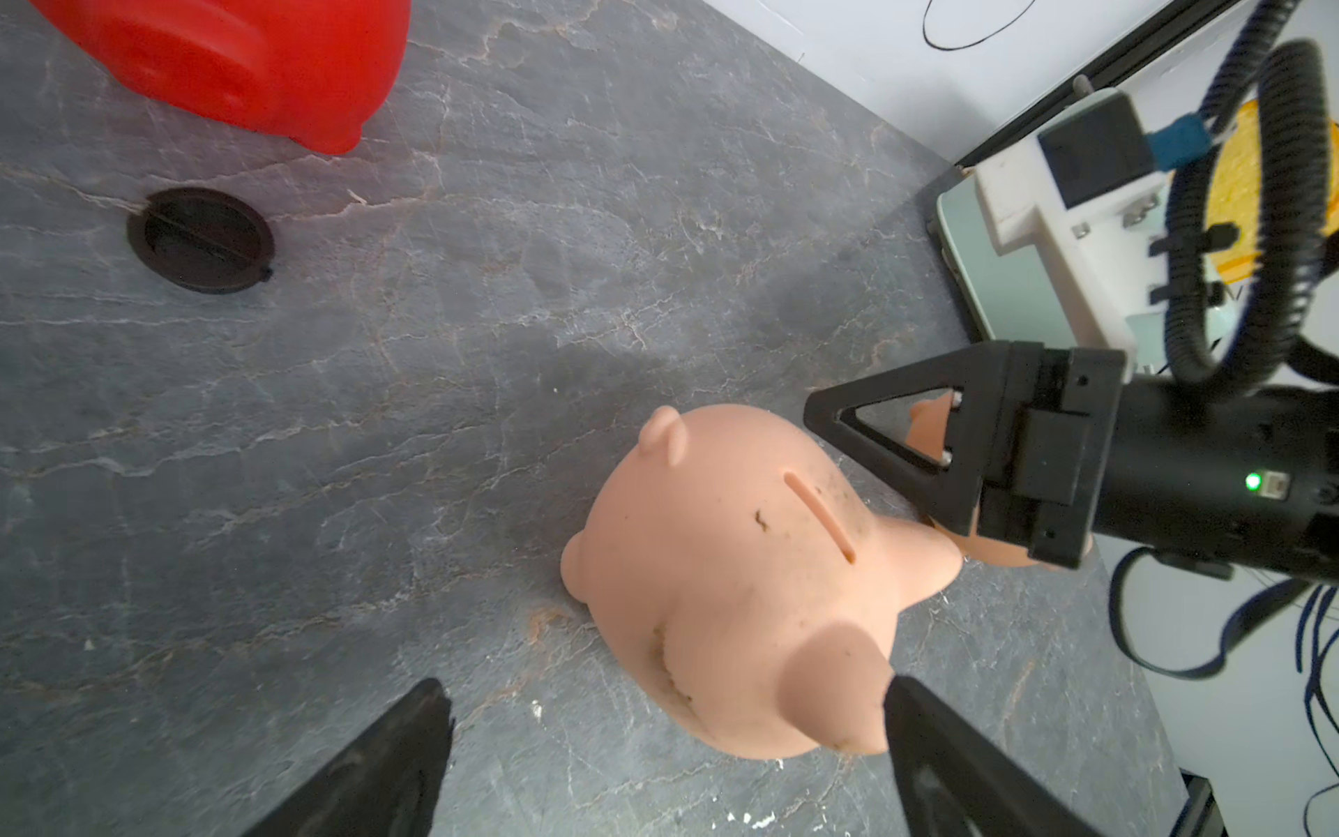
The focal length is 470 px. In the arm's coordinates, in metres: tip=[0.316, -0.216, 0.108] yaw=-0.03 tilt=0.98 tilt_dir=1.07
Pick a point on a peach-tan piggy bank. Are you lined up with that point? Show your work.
Peach-tan piggy bank: pixel (741, 577)
Where the gripper would land if lowered vertically: (514, 655)
Error right in the image ≈ 0.030 m
Error up in the image ≈ 0.022 m
Image right, in the arm's axes = (cos(yaw), sin(yaw)) = (cos(-0.03), sin(-0.03)) = (1.000, -0.030)
Image up, in the arm's axes = (-sin(yaw), cos(yaw)) = (0.030, 1.000)
Move = error right × image right + error up × image up = 0.030 × (1.000, -0.030) + 0.022 × (0.030, 1.000) = (0.031, 0.021) m
Goal = tip + move = (0.316, -0.216) + (0.031, 0.021) = (0.347, -0.195) m
Distance to move = √(0.031² + 0.021²) = 0.037 m
Lined up (within 0.02 m)? 0.037 ≥ 0.02, so no
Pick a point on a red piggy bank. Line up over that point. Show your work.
Red piggy bank: pixel (286, 68)
Where the gripper would land if lowered vertically: (514, 655)
Error right in the image ≈ -0.100 m
Error up in the image ≈ 0.154 m
Image right, in the arm's axes = (cos(yaw), sin(yaw)) = (cos(-0.03), sin(-0.03)) = (1.000, -0.030)
Image up, in the arm's axes = (-sin(yaw), cos(yaw)) = (0.030, 1.000)
Move = error right × image right + error up × image up = -0.100 × (1.000, -0.030) + 0.154 × (0.030, 1.000) = (-0.095, 0.157) m
Goal = tip + move = (0.316, -0.216) + (-0.095, 0.157) = (0.221, -0.059) m
Distance to move = √((-0.095)² + 0.157²) = 0.184 m
Already lined up (within 0.02 m)? 0.184 ≥ 0.02, so no
